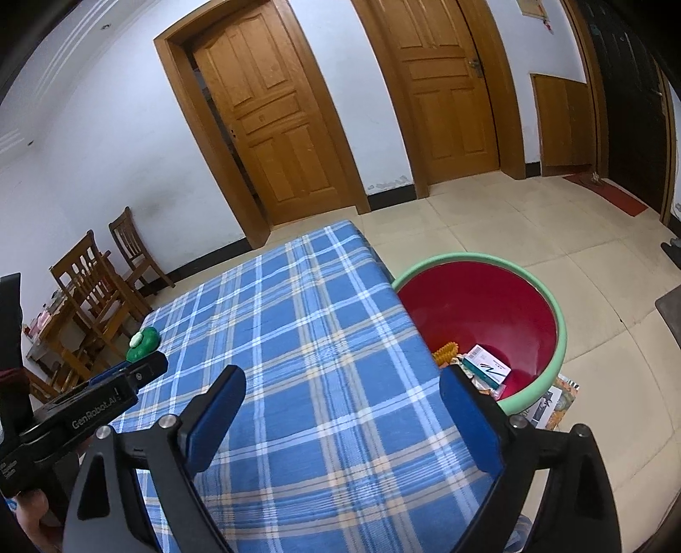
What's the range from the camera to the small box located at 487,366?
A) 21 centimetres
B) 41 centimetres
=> B) 41 centimetres
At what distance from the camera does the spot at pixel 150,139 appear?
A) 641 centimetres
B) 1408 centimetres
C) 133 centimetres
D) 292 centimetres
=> C) 133 centimetres
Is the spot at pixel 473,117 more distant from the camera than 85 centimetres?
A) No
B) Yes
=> B) Yes
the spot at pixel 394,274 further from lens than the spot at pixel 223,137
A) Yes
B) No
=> B) No
